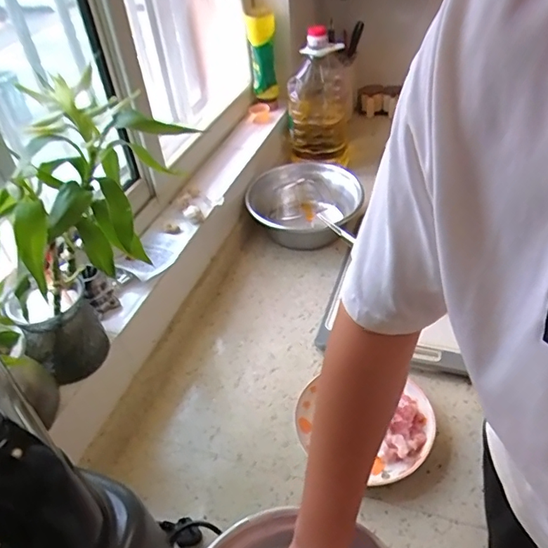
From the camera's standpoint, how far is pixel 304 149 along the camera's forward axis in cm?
126.1

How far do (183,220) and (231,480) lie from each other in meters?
0.46

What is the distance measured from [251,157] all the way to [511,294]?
0.90m

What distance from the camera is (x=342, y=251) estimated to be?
1046mm

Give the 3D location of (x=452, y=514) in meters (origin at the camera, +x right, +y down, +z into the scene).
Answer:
(0.227, 0.307, 0.632)

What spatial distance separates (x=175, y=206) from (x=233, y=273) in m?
0.18

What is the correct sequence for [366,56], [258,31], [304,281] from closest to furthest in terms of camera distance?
1. [304,281]
2. [258,31]
3. [366,56]

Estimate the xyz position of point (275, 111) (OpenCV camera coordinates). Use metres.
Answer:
(0.004, -0.413, 1.258)

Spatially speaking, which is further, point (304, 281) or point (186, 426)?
point (304, 281)

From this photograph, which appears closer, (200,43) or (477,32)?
(477,32)

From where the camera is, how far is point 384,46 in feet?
5.08

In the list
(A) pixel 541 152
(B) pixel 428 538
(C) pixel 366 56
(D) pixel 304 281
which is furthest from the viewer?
(C) pixel 366 56

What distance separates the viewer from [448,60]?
284 mm

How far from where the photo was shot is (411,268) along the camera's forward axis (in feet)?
1.29

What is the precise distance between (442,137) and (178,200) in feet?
2.52

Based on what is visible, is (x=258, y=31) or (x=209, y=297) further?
(x=258, y=31)

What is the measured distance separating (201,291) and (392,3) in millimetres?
1187

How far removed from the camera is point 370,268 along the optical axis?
1.396 ft

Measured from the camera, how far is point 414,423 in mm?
712

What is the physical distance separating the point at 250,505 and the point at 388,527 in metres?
0.18

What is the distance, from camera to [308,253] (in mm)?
1066

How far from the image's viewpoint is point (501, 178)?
0.950 feet

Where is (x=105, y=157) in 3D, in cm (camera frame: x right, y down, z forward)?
(-19.7, -13.6, 57.8)
